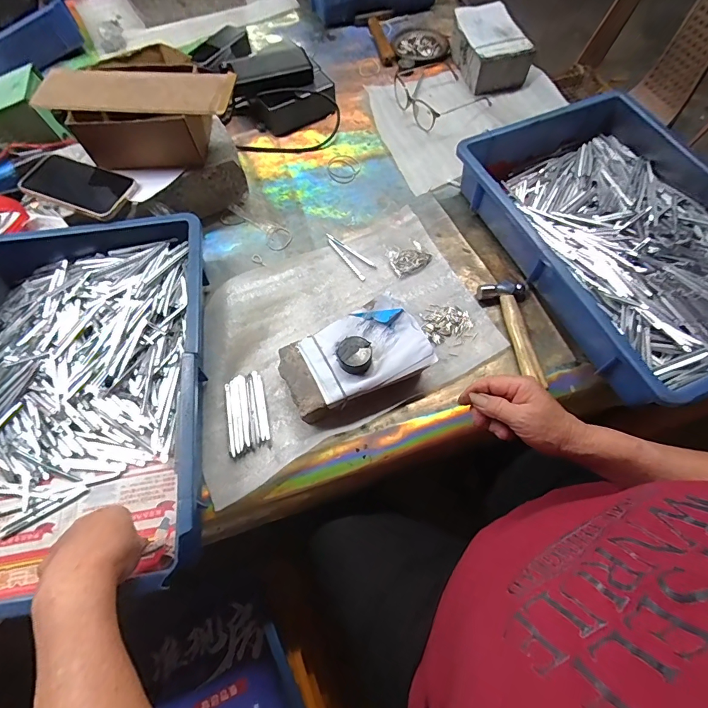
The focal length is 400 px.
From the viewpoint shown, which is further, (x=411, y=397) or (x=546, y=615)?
(x=411, y=397)

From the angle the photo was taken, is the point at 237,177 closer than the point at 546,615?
No

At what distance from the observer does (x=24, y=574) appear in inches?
15.70

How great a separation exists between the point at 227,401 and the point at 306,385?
0.341 feet

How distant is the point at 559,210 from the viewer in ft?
1.87

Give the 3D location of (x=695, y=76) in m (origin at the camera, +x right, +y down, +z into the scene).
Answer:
(0.669, -0.543, 0.784)

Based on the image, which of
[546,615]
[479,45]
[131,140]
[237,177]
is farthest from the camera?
[479,45]

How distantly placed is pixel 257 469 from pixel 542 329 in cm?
39.2

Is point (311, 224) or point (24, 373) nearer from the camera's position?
point (24, 373)

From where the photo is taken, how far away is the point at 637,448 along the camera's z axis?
0.36m

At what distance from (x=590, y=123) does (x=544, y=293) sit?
0.946ft

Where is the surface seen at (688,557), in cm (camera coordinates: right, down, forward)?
(18.4, 11.2, 22.0)

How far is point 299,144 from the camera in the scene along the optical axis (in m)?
0.68

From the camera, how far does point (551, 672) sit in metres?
0.21

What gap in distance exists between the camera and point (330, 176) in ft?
2.12

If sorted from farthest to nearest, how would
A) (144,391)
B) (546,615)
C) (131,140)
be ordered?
(131,140)
(144,391)
(546,615)

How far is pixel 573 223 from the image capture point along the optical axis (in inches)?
21.71

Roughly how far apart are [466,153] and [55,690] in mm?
647

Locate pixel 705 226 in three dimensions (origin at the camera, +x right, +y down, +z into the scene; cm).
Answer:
(44.6, -16.1, 50.7)

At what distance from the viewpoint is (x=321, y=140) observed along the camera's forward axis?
0.68 meters

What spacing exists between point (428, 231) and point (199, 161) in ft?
1.09

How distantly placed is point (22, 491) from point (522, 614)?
494mm

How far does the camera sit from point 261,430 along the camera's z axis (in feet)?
1.52
